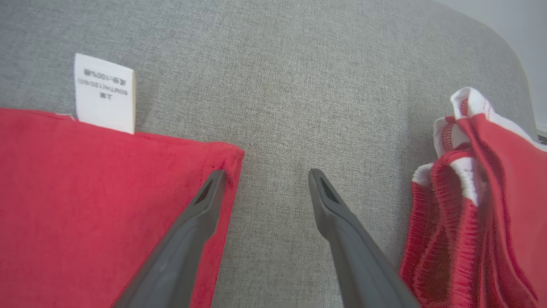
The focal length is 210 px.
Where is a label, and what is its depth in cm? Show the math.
Position in the image: (104, 91)
Edges: (74, 93), (135, 93)
Size in the image = 135 - 74 = 61 px
Physical size: about 2.8 cm
Distance from the camera = focal length * physical size / size in the image = 210 * 2.8 / 61 = 9.6 cm
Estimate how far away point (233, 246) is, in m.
0.115
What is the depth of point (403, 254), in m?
0.131
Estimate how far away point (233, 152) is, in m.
0.121
